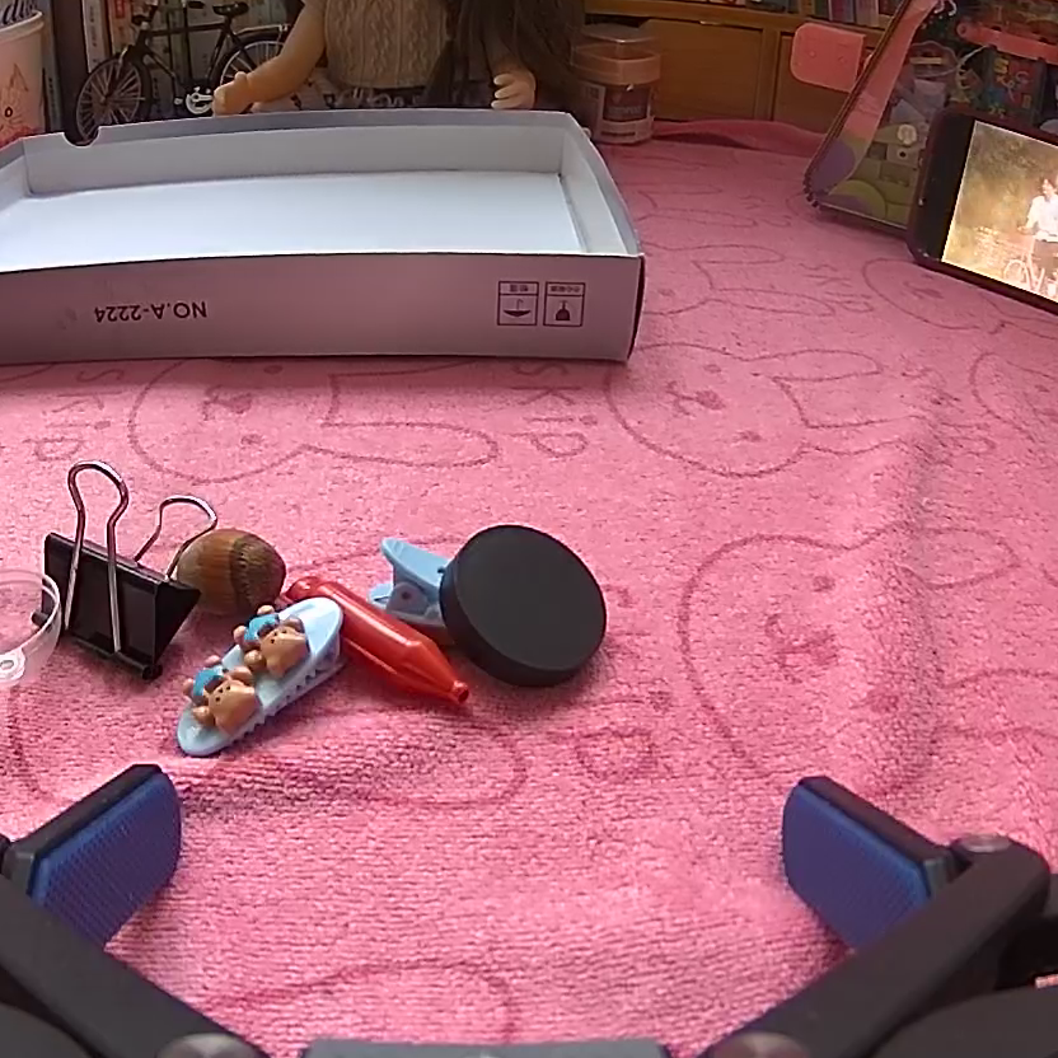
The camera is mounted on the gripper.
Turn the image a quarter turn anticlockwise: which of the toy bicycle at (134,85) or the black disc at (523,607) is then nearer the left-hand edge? the toy bicycle
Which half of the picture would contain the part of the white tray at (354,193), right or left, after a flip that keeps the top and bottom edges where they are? right
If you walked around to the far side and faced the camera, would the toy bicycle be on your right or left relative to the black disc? right
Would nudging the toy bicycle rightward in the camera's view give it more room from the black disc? no
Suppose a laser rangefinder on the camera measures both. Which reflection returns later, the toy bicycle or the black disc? the toy bicycle
